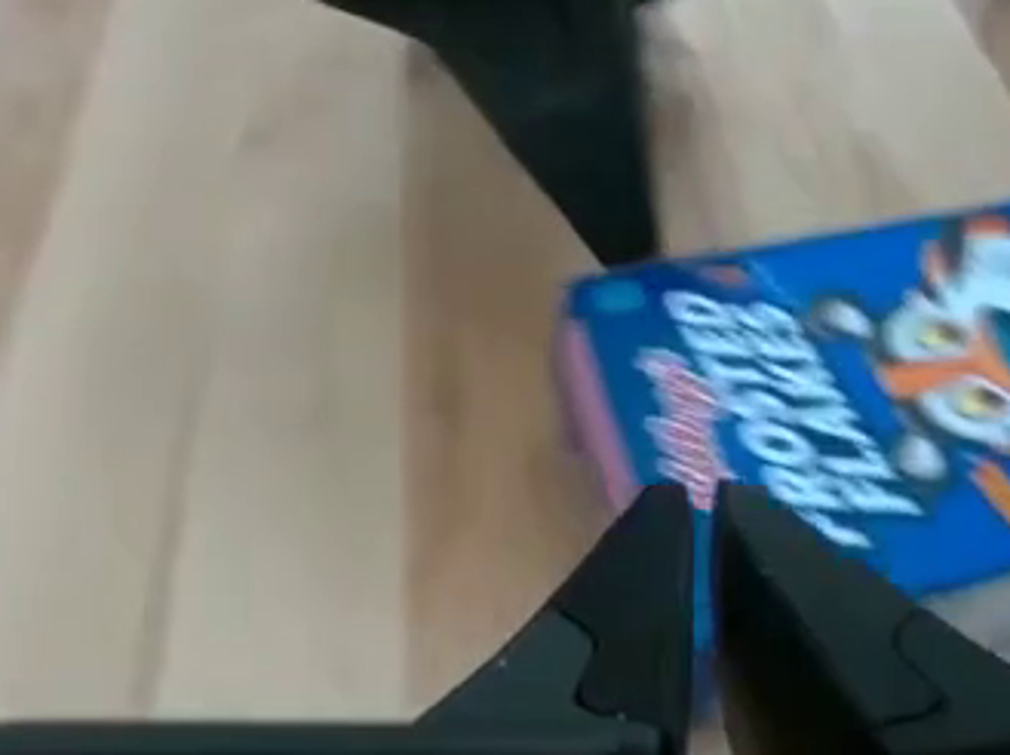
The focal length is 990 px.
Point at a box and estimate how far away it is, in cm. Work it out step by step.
Pixel: (986, 379)
Endpoints: (933, 218), (1007, 644)
Size in pixels = √((1007 − 933)² + (644 − 218)²) = 432 px
True size ≈ 8.2 cm
Distance = focal length × true size ÷ size in pixels = 990 × 8.2 ÷ 432 = 18.8 cm
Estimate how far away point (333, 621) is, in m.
0.18
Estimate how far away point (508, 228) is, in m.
0.25
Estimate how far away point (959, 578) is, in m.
0.15
